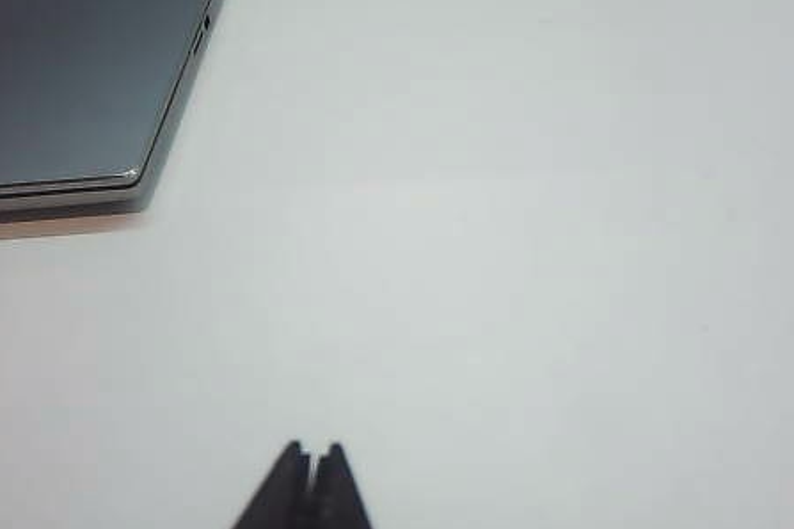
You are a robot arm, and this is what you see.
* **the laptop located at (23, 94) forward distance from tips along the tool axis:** 28.1 cm.
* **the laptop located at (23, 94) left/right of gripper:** Left.
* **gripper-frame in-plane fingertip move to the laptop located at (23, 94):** Left: 17.3 cm / down: 9.3 cm.
